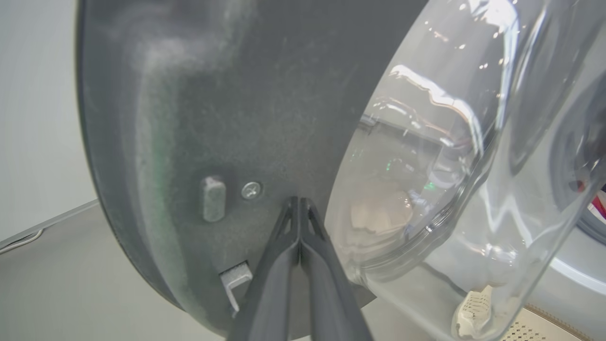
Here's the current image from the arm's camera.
**Question:** Could you figure out which of point (114, 322) and point (137, 281) is farther away?
**Answer:** point (137, 281)

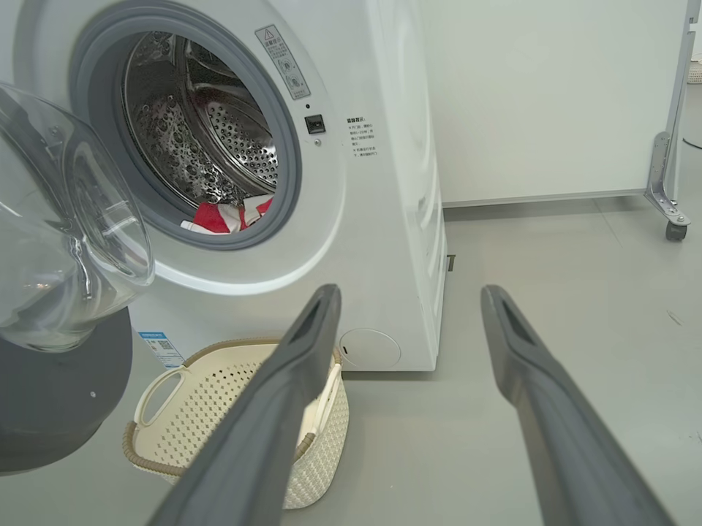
**Question:** Could you figure out which of point (479, 56) and point (452, 198) is farther away?
**Answer:** point (452, 198)

